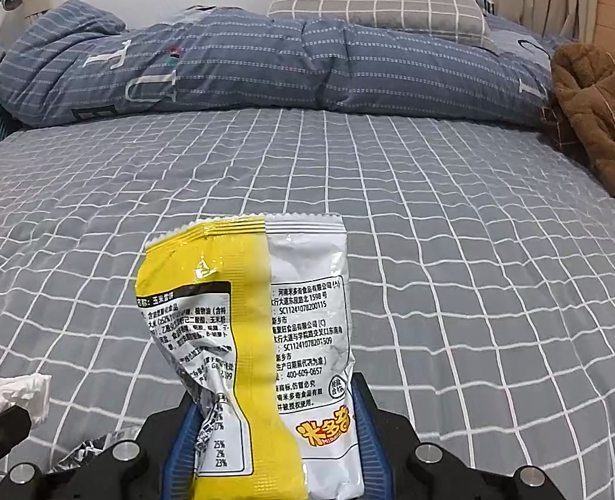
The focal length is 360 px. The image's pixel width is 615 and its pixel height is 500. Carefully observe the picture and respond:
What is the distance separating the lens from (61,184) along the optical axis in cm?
51.7

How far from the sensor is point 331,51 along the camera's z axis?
2.367 feet

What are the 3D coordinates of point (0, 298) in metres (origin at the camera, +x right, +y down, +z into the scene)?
(-0.331, 0.041, 0.284)

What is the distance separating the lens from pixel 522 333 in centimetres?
28.0

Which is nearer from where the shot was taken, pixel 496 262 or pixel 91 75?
pixel 496 262

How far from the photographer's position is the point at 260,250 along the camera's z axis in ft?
0.38

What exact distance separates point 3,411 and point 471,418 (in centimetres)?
28.6

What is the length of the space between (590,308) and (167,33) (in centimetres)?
98.3

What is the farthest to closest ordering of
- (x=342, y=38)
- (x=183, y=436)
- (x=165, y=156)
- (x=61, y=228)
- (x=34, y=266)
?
(x=342, y=38) → (x=165, y=156) → (x=61, y=228) → (x=34, y=266) → (x=183, y=436)

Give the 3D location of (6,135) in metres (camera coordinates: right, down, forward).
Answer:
(-0.980, -0.429, 0.849)

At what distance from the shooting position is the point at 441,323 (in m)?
0.29

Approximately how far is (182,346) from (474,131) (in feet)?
2.81

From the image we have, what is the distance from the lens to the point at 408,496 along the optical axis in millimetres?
59

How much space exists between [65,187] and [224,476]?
23.56 inches

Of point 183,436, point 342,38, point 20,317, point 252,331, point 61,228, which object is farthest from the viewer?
point 342,38

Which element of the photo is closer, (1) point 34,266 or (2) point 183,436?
(2) point 183,436

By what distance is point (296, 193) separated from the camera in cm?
45.9

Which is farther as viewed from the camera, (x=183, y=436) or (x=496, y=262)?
(x=496, y=262)

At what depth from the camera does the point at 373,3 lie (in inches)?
32.19

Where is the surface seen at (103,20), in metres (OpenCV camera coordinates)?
(-0.647, -0.798, 0.882)

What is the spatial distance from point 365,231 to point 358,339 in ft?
0.49

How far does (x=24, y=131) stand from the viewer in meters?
0.86

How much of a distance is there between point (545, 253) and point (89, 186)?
65.3 centimetres
